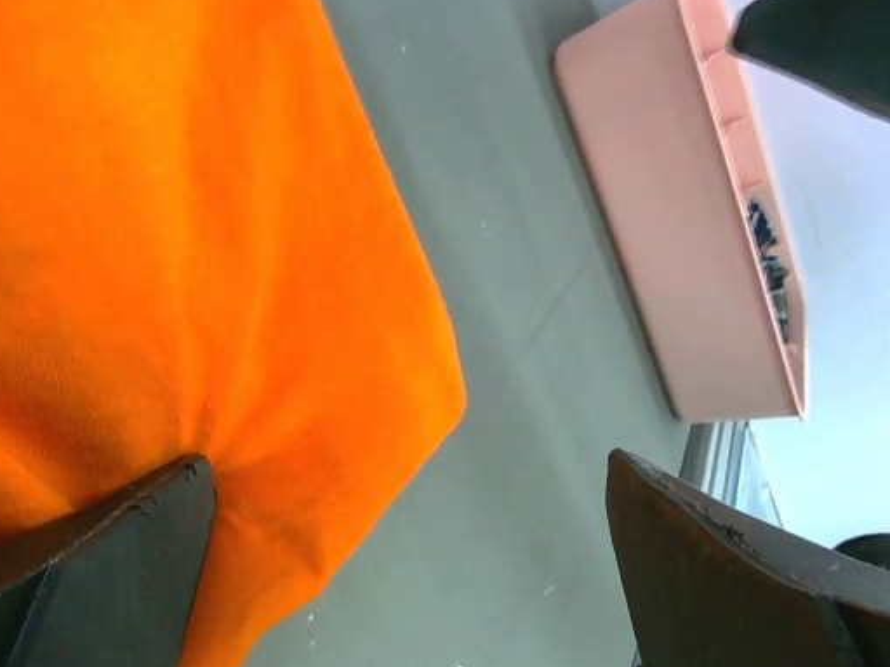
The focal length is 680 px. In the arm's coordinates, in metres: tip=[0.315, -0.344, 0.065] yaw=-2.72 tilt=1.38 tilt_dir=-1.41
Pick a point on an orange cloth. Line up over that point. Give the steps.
Orange cloth: pixel (126, 245)
Going straight down, the gripper lands at: (348, 479)
Error right in the image ~ -0.063 m
Error up in the image ~ 0.033 m
Image right, in the arm's axes = (cos(yaw), sin(yaw)) = (cos(-2.72), sin(-2.72)) = (-0.912, -0.409)
Image up, in the arm's axes = (-sin(yaw), cos(yaw)) = (0.409, -0.912)
Move = error right * image right + error up * image up = -0.063 * (-0.912, -0.409) + 0.033 * (0.409, -0.912) = (0.071, -0.004) m
Goal = tip + move = (0.315, -0.344) + (0.071, -0.004) = (0.386, -0.348) m
Distance to move = sqrt(0.071**2 + (-0.004)**2) = 0.071 m
Lined up already (within 0.02 m)? 0.071 >= 0.02, so no
